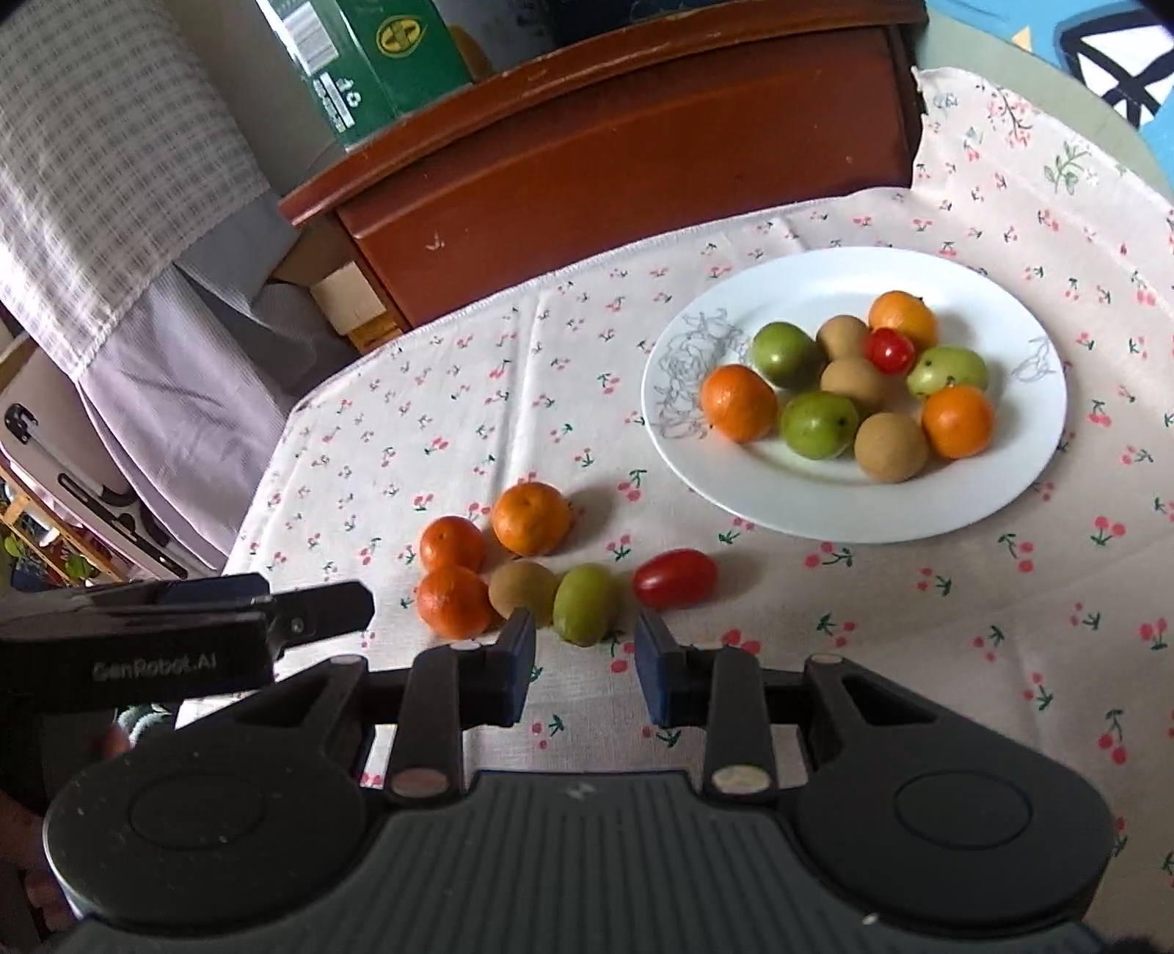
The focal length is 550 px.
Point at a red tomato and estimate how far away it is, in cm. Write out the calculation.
Position in the image: (679, 577)
Edge pixels: (632, 585), (716, 573)
Apparent size = √((716 - 632)² + (585 - 573)²) = 85 px
Actual size ≈ 3.0 cm
Depth = focal length · actual size / apparent size = 550 · 3.0 / 85 = 19.4 cm
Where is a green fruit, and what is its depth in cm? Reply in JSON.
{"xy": [821, 422], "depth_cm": 18.6}
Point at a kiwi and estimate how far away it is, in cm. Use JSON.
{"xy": [890, 442], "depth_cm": 17.1}
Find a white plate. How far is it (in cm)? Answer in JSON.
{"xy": [764, 485], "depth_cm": 20.1}
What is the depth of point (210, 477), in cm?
57.1
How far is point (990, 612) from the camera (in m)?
0.140
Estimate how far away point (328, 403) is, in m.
0.433
